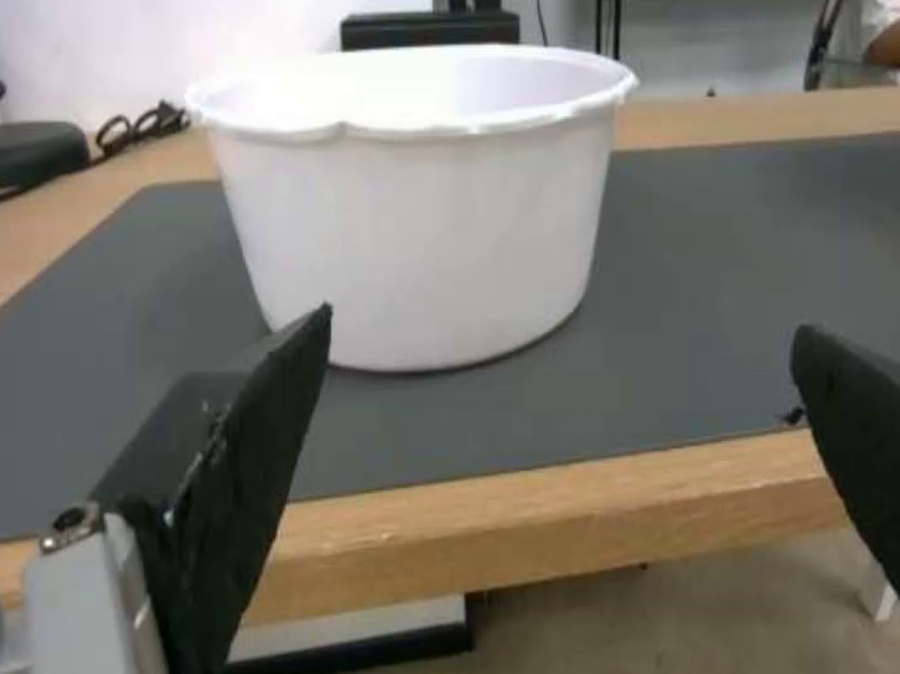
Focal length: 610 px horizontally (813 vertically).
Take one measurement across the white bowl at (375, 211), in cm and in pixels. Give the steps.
Real span ≈ 17.7 cm
Opposite edges: (233, 220), (601, 197)
Span in the image = √((601 - 233)² + (220 - 197)²) = 369 px
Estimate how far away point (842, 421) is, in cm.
11.2
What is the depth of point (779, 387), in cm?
27.9
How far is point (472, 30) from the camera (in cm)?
67.2
